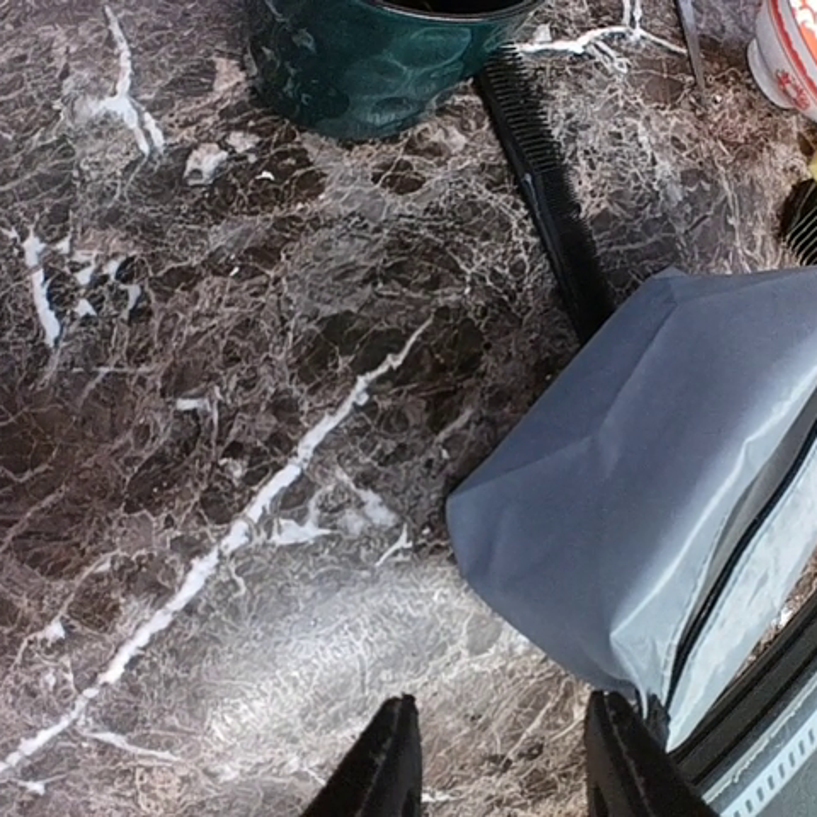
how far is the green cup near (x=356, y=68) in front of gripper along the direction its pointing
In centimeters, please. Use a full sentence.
The forward distance from the fingertips along the approach axis to the green cup near (x=356, y=68) is 10.1 cm.
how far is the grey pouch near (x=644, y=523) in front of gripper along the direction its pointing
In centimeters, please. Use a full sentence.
The forward distance from the fingertips along the approach axis to the grey pouch near (x=644, y=523) is 5.6 cm.
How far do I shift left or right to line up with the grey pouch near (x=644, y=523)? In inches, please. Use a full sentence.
The lateral move that lines the hand up with the grey pouch near (x=644, y=523) is 1.4 in to the right.
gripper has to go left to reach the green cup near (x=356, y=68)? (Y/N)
Y
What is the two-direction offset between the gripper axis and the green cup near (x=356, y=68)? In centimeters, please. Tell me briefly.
Move 4.0 cm to the left and 11.6 cm up.
